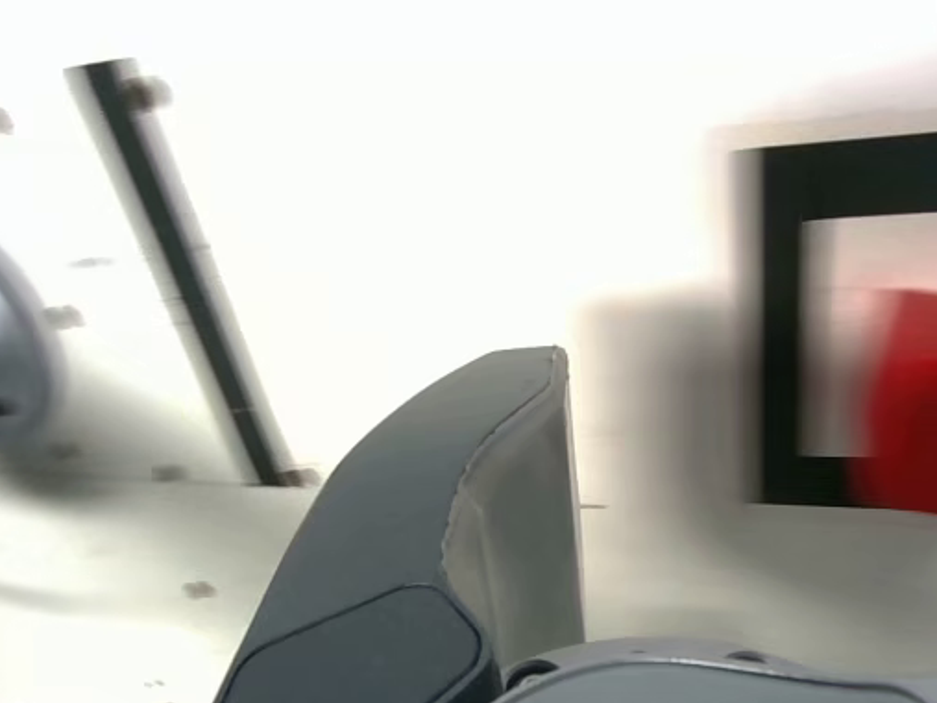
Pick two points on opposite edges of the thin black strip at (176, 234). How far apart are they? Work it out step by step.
Real span: about 14.7 cm
Edge pixels: (102, 63), (284, 483)
Span in the image = sqrt((284 - 102)^2 + (483 - 63)^2) = 458 px
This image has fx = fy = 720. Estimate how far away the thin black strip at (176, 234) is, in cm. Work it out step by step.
Distance = focal length * real span / span in the image = 720 * 14.7 / 458 = 23.1 cm
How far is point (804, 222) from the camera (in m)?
0.18
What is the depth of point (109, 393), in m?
0.28
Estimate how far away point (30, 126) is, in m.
0.23
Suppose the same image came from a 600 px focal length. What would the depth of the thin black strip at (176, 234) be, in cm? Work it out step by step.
Distance = focal length * real span / span in the image = 600 * 14.7 / 458 = 19.3 cm
